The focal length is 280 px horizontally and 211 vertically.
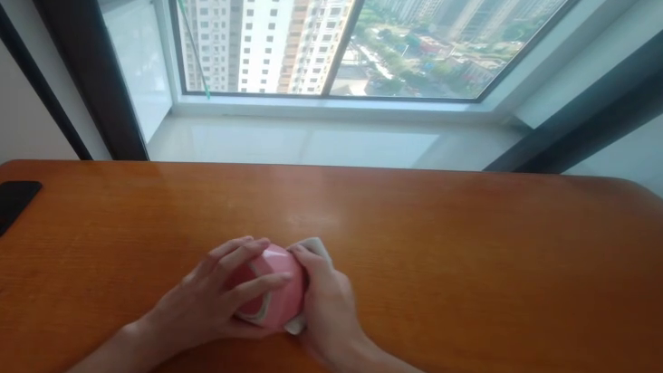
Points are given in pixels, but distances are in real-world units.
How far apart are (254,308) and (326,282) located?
0.080 metres

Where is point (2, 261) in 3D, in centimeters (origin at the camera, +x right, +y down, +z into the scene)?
(-46.1, 14.2, 25.4)

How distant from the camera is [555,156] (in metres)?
0.855

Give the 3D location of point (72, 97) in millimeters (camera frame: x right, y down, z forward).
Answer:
(-453, -226, 397)

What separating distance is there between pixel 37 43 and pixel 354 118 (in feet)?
6.533

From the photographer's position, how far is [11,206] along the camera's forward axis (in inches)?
12.68

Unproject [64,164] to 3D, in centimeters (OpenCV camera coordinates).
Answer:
(-53.8, -7.1, 43.7)

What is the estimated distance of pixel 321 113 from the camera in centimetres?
208.5

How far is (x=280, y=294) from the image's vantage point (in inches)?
9.79

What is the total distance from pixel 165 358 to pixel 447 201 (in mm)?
541

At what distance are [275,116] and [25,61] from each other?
1784mm

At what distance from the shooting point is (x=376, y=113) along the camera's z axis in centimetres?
225.4

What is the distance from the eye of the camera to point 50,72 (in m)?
0.338

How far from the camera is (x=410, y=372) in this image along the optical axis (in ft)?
0.821

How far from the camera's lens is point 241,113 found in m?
1.971

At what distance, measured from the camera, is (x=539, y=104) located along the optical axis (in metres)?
2.301
